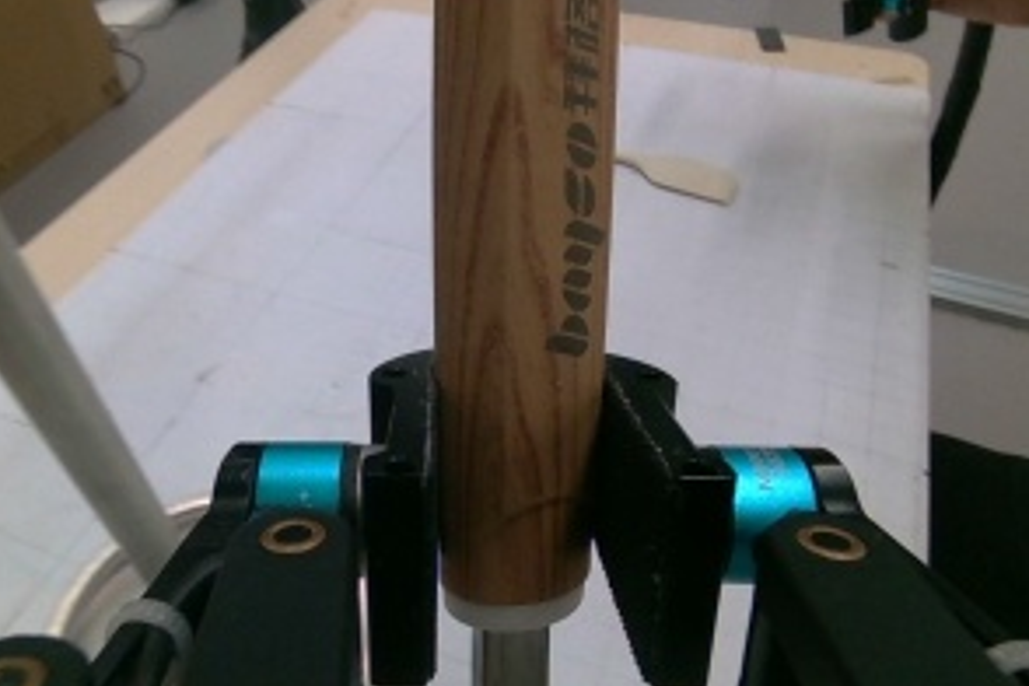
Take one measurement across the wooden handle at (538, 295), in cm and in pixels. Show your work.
True size ≈ 1.9 cm
Edges: (439, 295), (603, 295)
Apparent size = 603 - 439 = 164 px
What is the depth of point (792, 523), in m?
0.073
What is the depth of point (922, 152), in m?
0.550
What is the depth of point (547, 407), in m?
0.090
